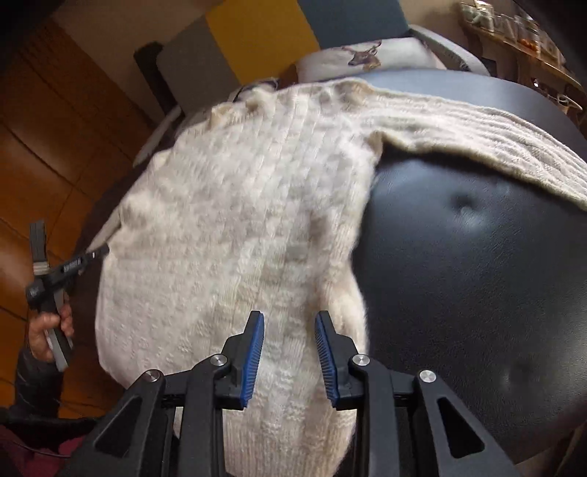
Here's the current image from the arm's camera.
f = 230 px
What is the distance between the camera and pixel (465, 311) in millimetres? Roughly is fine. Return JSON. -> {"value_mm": 115}
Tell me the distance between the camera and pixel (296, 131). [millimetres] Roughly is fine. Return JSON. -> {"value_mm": 253}
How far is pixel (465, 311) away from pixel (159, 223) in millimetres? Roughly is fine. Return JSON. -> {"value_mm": 352}
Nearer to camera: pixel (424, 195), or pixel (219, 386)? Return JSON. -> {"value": "pixel (219, 386)"}
